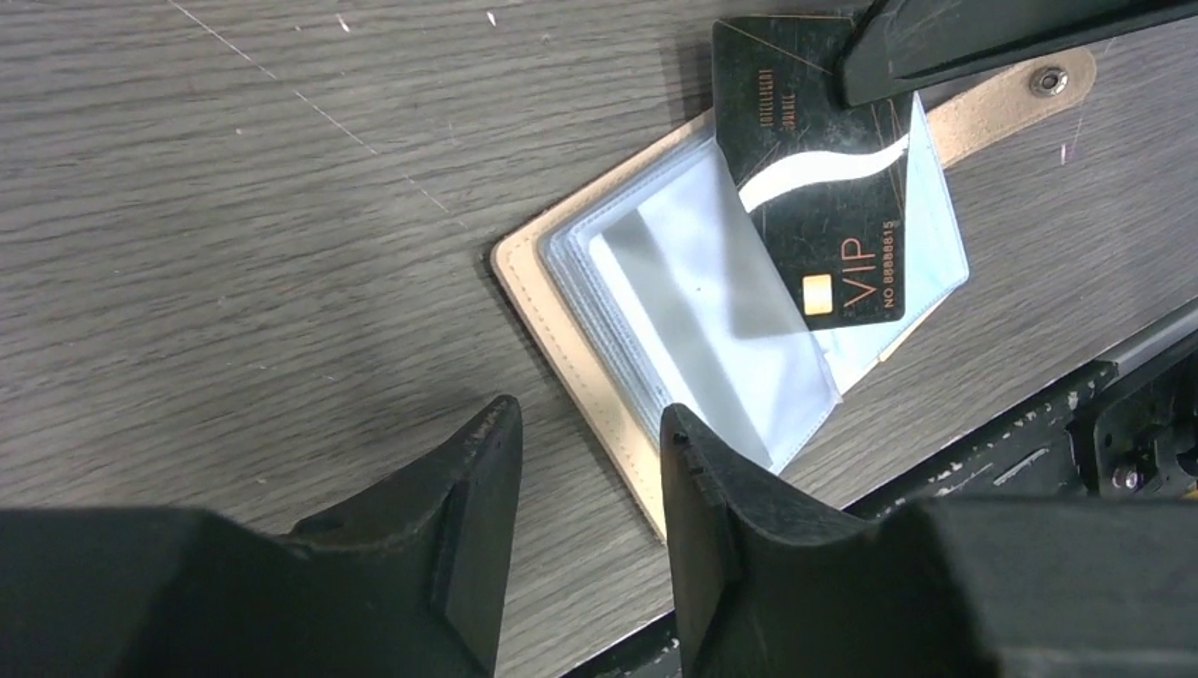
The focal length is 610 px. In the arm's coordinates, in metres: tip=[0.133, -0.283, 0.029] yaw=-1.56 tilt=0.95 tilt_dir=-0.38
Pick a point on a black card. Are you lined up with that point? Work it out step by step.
Black card: at (829, 225)
Spot straight below the gripper: (560, 408)
Error right in the picture ≈ 0.072 m
Error up in the picture ≈ 0.051 m
Picture right, in the arm's axes = (cos(yaw), sin(yaw)) = (cos(-1.56), sin(-1.56)) = (0.011, -1.000)
Picture up, in the arm's axes = (-sin(yaw), cos(yaw)) = (1.000, 0.011)
Move = error right · picture right + error up · picture up = 0.072 · (0.011, -1.000) + 0.051 · (1.000, 0.011) = (0.052, -0.071) m
Goal = tip + move = (0.133, -0.283) + (0.052, -0.071) = (0.185, -0.354) m
Distance to move = √(0.052² + (-0.071)²) = 0.088 m
Lined up (within 0.02 m)? 0.088 ≥ 0.02, so no
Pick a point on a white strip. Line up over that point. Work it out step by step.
White strip: at (808, 168)
Spot straight below the gripper: (560, 408)
Error right in the picture ≈ 0.064 m
Error up in the picture ≈ 0.066 m
Picture right, in the arm's axes = (cos(yaw), sin(yaw)) = (cos(-1.56), sin(-1.56)) = (0.011, -1.000)
Picture up, in the arm's axes = (-sin(yaw), cos(yaw)) = (1.000, 0.011)
Move = error right · picture right + error up · picture up = 0.064 · (0.011, -1.000) + 0.066 · (1.000, 0.011) = (0.067, -0.063) m
Goal = tip + move = (0.133, -0.283) + (0.067, -0.063) = (0.200, -0.346) m
Distance to move = √(0.067² + (-0.063)²) = 0.092 m
Lined up already (within 0.02 m)? 0.092 ≥ 0.02, so no
